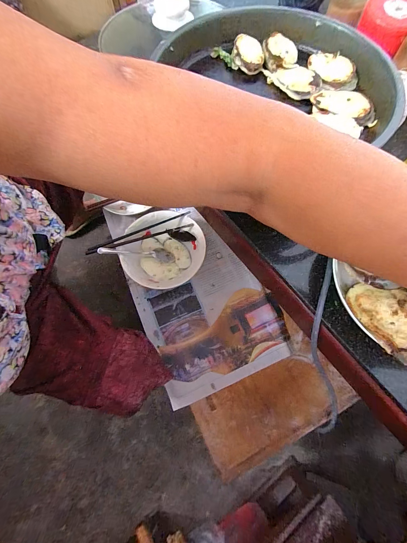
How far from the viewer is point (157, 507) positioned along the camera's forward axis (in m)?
0.618

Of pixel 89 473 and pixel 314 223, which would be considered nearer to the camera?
pixel 314 223

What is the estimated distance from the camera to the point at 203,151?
0.455ft

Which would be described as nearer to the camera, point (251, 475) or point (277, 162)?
point (277, 162)

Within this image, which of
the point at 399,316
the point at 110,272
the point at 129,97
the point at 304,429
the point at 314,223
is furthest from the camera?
the point at 110,272

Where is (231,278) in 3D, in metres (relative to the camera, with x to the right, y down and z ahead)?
(0.067, 0.018, 0.576)

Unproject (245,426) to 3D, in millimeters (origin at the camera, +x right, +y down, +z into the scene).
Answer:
(84, 308, 470)

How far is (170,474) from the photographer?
25.73 inches

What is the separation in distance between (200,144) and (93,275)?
830mm

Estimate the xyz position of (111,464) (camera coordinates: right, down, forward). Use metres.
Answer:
(-0.257, 0.540, 0.660)

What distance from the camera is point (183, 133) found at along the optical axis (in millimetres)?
134

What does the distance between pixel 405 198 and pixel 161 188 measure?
153 mm

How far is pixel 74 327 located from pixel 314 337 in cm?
36.5

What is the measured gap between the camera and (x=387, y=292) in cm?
26.4

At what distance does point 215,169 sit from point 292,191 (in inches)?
2.04

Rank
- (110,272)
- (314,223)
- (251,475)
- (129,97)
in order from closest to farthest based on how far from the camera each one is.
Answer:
(129,97) < (314,223) < (251,475) < (110,272)

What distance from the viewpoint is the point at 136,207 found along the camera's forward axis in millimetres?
644

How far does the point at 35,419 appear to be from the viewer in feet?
2.286

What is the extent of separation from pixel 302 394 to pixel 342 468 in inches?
13.05

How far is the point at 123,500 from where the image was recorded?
626mm

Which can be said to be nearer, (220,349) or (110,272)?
(220,349)

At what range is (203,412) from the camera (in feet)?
1.579

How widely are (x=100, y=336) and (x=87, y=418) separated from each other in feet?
1.707
